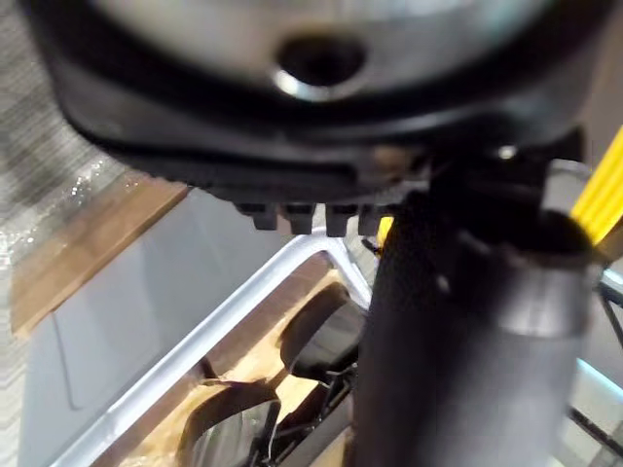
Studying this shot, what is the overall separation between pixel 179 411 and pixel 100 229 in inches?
16.65

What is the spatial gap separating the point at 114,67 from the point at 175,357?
0.41 metres

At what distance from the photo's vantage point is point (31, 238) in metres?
0.64

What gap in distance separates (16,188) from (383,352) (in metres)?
0.82

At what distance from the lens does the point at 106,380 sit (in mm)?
404

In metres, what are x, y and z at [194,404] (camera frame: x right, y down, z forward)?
(-0.189, 0.223, 0.424)

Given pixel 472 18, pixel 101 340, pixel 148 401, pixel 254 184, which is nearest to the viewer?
pixel 472 18

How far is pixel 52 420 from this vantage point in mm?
413

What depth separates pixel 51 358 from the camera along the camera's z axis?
1.606ft

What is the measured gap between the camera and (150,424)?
414mm

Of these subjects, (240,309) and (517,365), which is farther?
(240,309)

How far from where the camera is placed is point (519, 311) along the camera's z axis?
0.04 m

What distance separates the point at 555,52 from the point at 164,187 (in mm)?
661

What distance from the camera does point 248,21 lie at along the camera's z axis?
0.124 ft

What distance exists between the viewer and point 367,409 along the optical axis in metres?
0.06

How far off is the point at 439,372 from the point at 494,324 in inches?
0.48

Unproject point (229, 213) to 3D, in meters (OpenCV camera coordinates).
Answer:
(-0.158, -0.061, 0.482)

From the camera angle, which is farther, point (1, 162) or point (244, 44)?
point (1, 162)

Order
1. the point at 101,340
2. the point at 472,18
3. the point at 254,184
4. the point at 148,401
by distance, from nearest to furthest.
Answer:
the point at 472,18, the point at 254,184, the point at 148,401, the point at 101,340

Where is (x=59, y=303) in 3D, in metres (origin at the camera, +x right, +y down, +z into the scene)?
(-0.512, 0.101, 0.560)

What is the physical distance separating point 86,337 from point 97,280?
0.371ft

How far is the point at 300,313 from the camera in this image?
42.8cm
